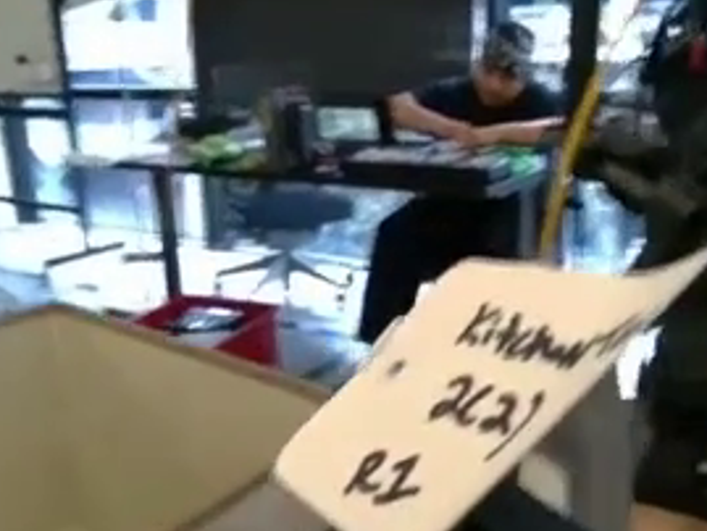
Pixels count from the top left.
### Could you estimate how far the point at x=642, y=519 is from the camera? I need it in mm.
It's 761 mm away.

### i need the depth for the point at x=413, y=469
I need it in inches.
Roughly 3.0 in.

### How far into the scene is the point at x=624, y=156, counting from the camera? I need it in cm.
It's 49.6 cm away.

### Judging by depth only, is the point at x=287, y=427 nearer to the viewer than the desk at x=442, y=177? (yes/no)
yes

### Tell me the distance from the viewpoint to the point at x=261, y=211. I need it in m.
Depth: 3.875 m.

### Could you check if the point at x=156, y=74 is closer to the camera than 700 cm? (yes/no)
yes

